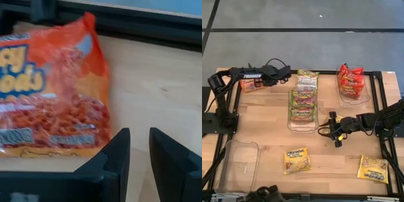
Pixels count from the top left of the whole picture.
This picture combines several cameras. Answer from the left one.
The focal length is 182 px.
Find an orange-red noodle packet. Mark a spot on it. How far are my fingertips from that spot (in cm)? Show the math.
Where the fingertips would meet: pixel (138, 134), depth ≈ 11.0 cm
Orange-red noodle packet: pixel (30, 95), depth ≈ 14.3 cm
Ahead = object depth - fingertip depth = 14.3 - 11.0 = 3.3 cm
Right of the fingertips ≈ -8.2 cm
Down from the fingertips ≈ -2.5 cm
Total distance = √(ahead² + right² + down²) = √(3.3² + (-8.2)² + (-2.5)²) = 9.2 cm
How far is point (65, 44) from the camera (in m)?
0.145
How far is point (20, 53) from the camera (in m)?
0.147
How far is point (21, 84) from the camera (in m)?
0.144
